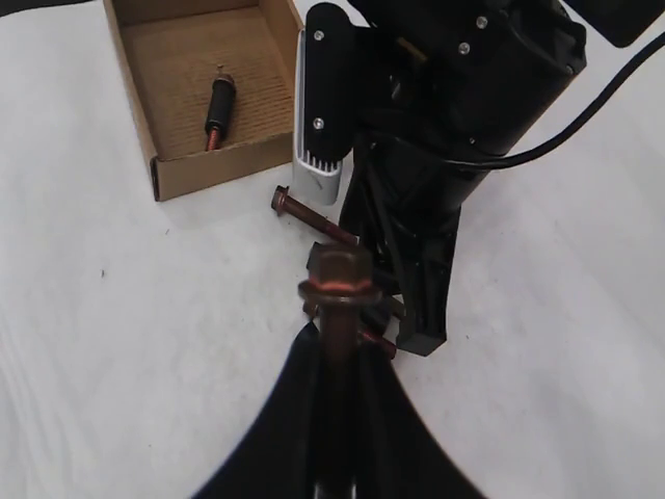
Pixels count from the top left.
[INFO] the spot at pixel column 460, row 38 z distance from camera: 212 millimeters
[INFO] the spot at pixel column 77, row 87 depth: 387 millimeters
[INFO] shallower of the spot at pixel column 400, row 444 and the spot at pixel column 367, row 206: the spot at pixel column 400, row 444
[INFO] far object the spot at pixel column 473, row 339 vs the spot at pixel column 621, row 198: the spot at pixel column 621, row 198
[INFO] camera-to-spot at pixel column 97, row 469 distance: 284 millimeters
[INFO] the spot at pixel column 97, row 469 to the spot at pixel column 400, row 444 straight line: 265 millimeters
[INFO] measured distance the spot at pixel column 621, row 198 to the spot at pixel column 77, row 87: 441 millimeters
[INFO] the spot at pixel column 473, row 339 ↔ the spot at pixel column 367, row 206 distance: 124 millimeters
